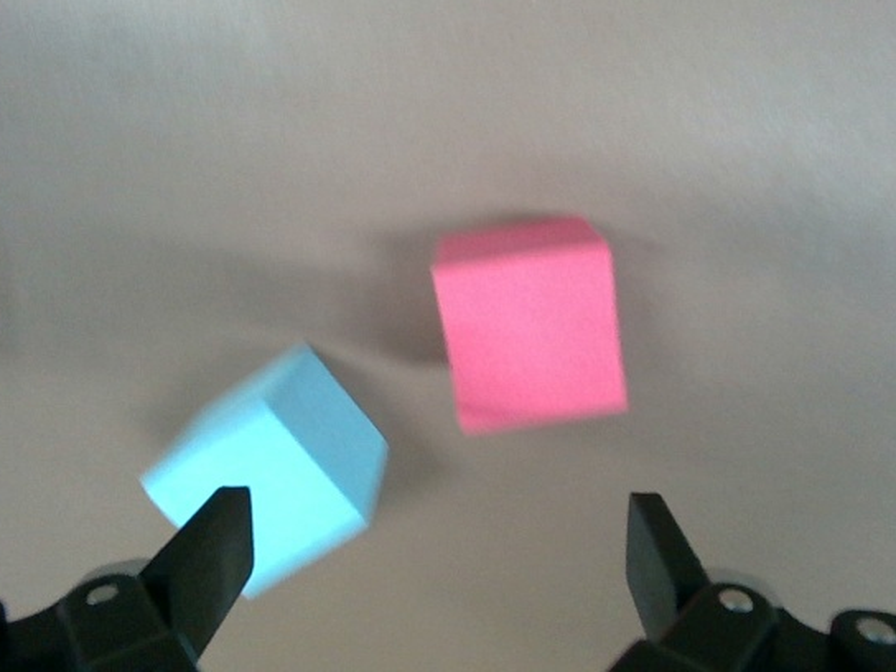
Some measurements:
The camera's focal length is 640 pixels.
Q: Where's the pink block relative to the claw, left or right?
A: Right
Q: What distance is the pink block from the camera at, in inches?
A: 8.5in
Q: What's the vertical misalignment between the gripper heading and the pink block, seen in the wrist cam, in inches?
A: Up by 2.1in
